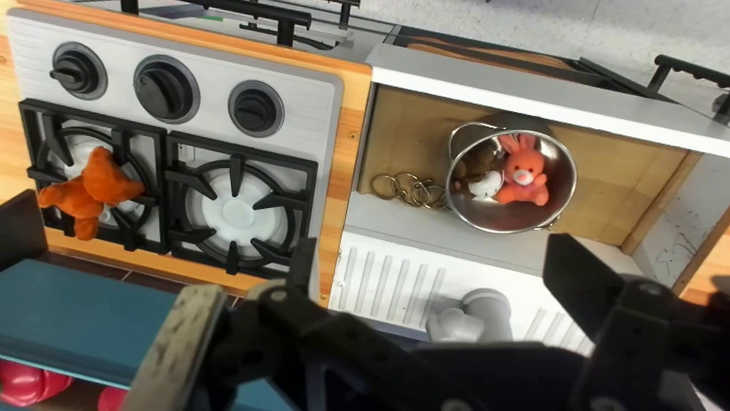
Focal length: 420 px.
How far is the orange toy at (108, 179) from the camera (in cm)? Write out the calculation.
Physical span ≈ 3.5 cm
Edges: (90, 197), (120, 168)
Span in the image = √((120 - 90)² + (197 - 168)²) = 42 px
Distance from the camera = focal length × physical span / span in the image = 420 × 3.5 / 42 = 35.0 cm
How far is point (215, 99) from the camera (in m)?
0.35
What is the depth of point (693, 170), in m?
0.42
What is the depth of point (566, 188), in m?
0.40
